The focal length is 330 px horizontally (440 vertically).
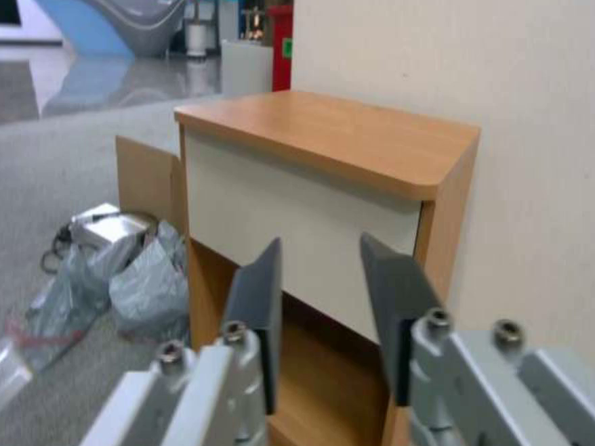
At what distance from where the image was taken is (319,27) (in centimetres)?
74.0

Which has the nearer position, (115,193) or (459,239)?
(459,239)

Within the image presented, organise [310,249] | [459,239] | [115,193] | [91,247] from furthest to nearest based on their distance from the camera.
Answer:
[115,193]
[91,247]
[459,239]
[310,249]

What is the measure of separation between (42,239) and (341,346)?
1.026 metres

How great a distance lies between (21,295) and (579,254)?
1287 mm

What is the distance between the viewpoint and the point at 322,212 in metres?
0.433

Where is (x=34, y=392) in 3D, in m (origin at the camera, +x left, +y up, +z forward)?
(0.535, -0.260, 0.660)

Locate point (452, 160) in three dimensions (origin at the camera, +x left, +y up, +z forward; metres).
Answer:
(-0.196, 0.059, 0.417)

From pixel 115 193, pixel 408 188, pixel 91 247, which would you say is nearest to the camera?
pixel 408 188

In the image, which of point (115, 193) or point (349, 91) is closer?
point (349, 91)

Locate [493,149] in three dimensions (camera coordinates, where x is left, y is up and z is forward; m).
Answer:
(-0.369, 0.105, 0.620)

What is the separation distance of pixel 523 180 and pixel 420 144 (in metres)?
0.283

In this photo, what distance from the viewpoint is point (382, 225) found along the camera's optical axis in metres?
0.390

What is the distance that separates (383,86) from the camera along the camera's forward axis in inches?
27.45

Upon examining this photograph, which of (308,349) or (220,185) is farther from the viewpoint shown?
(308,349)

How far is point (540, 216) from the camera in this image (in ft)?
1.990

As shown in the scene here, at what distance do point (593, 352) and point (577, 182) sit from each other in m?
0.257

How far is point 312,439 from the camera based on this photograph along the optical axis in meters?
0.564

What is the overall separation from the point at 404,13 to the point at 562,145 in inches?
13.03

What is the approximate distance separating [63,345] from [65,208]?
686 mm

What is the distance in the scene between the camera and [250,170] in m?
0.485

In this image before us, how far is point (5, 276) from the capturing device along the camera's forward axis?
0.931 m

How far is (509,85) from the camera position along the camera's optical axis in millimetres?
580
